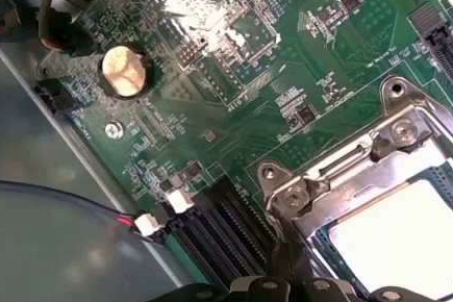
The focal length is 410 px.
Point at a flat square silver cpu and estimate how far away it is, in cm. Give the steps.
Position in the image: (409, 238)
Edge pixels: (377, 202), (440, 297)
Size in pixels = sqrt((440 - 377)^2 + (297 - 202)^2) = 114 px
Physical size: about 4.3 cm
Distance from the camera = focal length * physical size / size in pixels = 410 * 4.3 / 114 = 15.5 cm
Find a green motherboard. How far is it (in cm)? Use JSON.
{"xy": [266, 50], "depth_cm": 14.9}
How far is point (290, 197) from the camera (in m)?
0.157
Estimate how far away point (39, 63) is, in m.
0.182
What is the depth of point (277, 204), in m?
0.161
